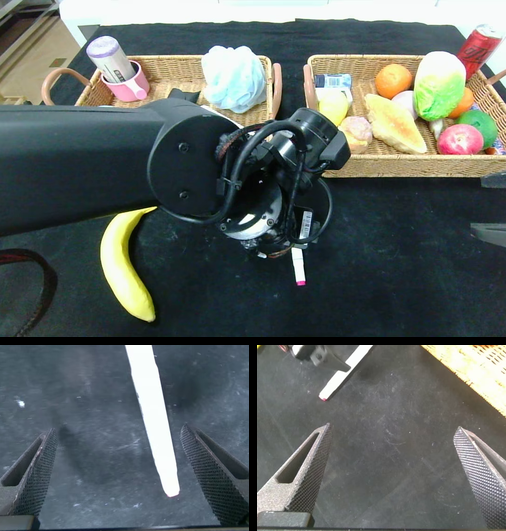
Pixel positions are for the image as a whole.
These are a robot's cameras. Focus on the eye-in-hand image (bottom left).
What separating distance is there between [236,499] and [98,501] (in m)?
0.124

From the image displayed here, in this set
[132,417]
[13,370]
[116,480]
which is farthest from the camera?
[116,480]

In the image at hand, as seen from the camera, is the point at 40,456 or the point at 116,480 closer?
the point at 40,456

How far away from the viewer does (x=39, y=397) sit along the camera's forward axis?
0.115 m

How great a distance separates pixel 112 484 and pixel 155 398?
88 mm

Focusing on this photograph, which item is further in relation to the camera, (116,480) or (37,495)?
(116,480)

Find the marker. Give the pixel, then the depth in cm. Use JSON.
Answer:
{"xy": [153, 417], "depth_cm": 14.0}

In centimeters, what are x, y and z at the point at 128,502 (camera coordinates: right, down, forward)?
(0.4, 6.8, 17.7)

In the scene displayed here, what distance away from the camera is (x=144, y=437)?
0.481ft

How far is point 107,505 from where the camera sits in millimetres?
173

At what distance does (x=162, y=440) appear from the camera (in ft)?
0.496

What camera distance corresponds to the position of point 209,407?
14.7 centimetres

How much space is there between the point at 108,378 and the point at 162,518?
16.5 cm

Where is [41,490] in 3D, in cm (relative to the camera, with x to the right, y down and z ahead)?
(-4.6, 2.9, 8.8)

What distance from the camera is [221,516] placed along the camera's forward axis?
8.7cm

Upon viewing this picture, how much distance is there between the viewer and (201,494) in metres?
0.193

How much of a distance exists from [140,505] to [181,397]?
117mm

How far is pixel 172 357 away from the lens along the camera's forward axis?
0.123 meters
